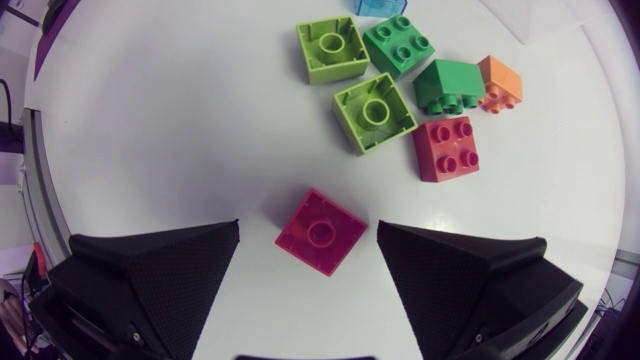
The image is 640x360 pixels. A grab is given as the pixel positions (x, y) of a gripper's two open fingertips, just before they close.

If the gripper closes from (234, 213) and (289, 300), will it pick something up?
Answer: No

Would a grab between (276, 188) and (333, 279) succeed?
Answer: Yes

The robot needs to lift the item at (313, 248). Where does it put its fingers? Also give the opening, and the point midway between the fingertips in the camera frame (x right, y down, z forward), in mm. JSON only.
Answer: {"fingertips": [[278, 197], [361, 252]], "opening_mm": 54, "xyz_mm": [5, 31, 117]}

